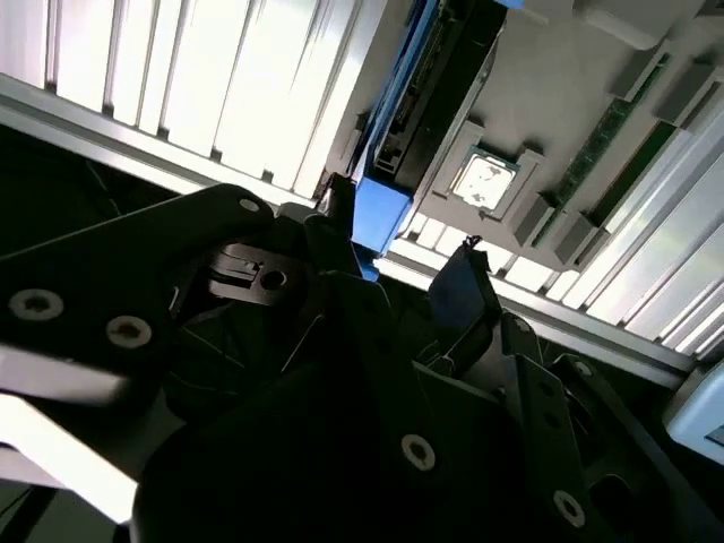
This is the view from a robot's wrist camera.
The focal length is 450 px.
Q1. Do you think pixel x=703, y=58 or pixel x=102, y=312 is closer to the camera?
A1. Pixel x=102, y=312

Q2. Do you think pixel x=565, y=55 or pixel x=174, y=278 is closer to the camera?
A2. Pixel x=174, y=278

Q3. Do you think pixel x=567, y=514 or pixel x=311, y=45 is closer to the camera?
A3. Pixel x=567, y=514

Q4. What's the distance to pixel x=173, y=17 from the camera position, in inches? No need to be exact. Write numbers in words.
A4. Eleven inches

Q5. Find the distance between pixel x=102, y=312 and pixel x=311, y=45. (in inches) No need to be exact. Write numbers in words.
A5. Ten inches

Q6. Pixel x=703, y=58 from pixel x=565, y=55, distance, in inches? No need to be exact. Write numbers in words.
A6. Three inches

